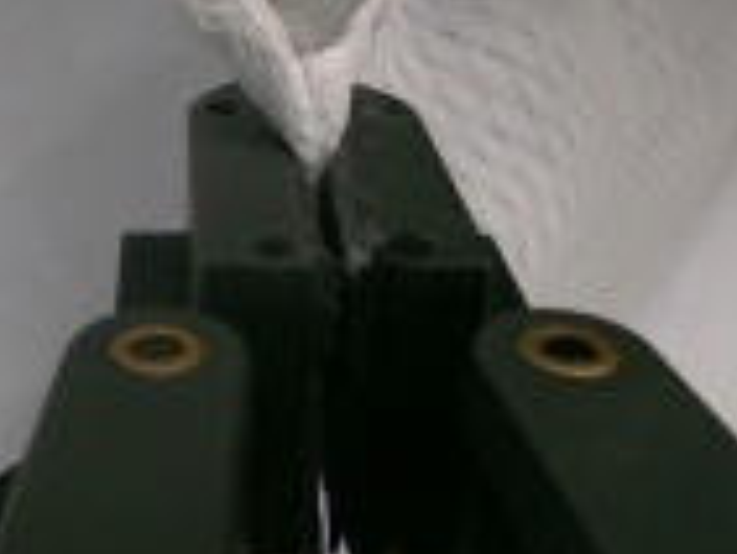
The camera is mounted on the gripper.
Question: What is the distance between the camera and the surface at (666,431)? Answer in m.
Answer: approximately 0.068 m

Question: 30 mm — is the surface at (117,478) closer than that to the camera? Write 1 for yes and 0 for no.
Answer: 0

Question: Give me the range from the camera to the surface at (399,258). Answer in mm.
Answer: approximately 80 mm

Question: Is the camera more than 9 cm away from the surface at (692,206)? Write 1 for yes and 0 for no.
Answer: 1

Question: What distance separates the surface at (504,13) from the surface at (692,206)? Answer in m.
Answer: approximately 0.054 m

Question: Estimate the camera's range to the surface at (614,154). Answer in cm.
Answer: approximately 21.3 cm

